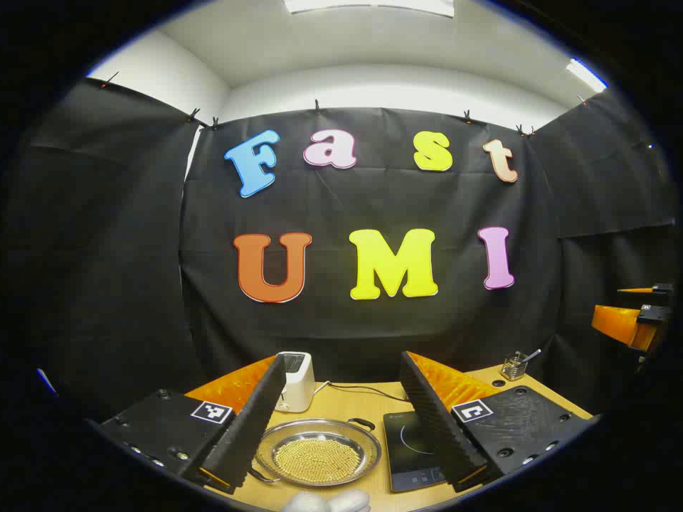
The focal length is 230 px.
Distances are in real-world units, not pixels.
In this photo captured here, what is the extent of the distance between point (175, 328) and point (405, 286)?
923mm

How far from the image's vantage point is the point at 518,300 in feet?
2.448

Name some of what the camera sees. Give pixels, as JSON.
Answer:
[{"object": "black induction cooktop", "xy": [411, 449]}, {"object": "shallow round steel pot", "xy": [319, 453]}]

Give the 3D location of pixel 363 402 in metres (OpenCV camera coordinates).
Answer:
(0.060, 0.488, 0.535)

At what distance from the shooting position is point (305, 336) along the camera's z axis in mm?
774

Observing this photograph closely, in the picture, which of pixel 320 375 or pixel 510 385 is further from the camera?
pixel 320 375

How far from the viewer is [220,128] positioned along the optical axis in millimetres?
826

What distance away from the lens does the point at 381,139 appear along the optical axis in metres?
0.824

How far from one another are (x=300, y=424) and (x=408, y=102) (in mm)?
1488

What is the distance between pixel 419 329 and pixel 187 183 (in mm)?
1200

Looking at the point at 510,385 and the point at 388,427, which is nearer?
the point at 388,427

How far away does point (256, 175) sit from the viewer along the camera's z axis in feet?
2.670

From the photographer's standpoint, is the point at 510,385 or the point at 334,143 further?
the point at 334,143

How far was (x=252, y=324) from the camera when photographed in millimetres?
778

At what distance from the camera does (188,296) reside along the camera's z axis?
2.554ft

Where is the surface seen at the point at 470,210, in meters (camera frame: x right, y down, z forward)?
(0.522, -0.212, 0.802)

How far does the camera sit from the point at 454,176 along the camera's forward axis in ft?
2.664

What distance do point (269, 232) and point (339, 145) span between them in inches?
18.83
